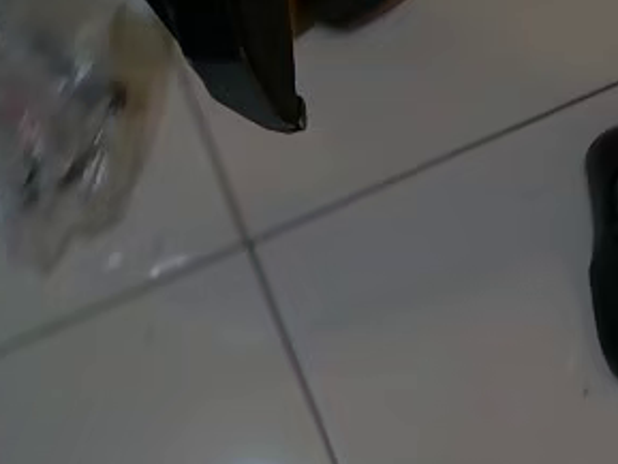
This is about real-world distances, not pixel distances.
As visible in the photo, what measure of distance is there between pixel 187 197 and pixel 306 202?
0.086 metres

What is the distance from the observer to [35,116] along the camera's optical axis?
63.2cm

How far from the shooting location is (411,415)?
59.3 cm

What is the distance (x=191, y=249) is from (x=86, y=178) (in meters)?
0.090

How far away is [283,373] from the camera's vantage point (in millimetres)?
609

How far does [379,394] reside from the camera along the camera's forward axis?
23.57 inches

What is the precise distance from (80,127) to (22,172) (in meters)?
0.052

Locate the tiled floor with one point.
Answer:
(163, 413)

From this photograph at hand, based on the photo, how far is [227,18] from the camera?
0.085m

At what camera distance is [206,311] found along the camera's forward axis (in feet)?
2.031

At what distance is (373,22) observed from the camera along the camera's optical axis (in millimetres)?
635

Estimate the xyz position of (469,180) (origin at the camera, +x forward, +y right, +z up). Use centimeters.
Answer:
(61.2, 11.6, 3.8)

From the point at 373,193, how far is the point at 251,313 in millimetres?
122

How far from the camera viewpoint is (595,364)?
1.904ft

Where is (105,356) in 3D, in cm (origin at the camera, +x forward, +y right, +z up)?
(62.0, -14.1, -8.6)
